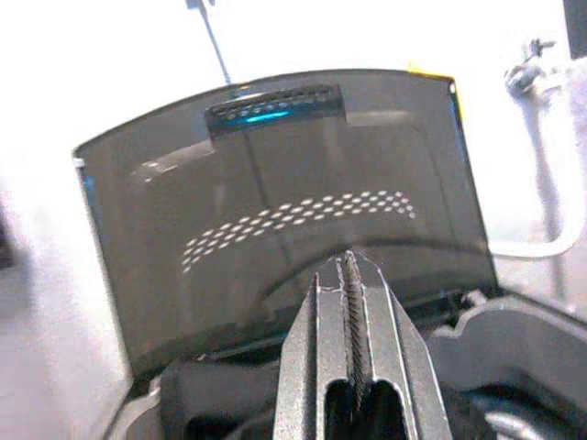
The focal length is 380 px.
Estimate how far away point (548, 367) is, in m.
0.381
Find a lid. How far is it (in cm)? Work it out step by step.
Pixel: (227, 192)
Edge pixels: (103, 251), (467, 160)
Apparent size = sqrt((467 - 103)^2 + (251 - 160)^2) = 375 px
Real size ≈ 43.9 cm
Depth = focal length * real size / apparent size = 380 * 43.9 / 375 = 44.5 cm
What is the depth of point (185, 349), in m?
0.421
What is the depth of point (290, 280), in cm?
43.0
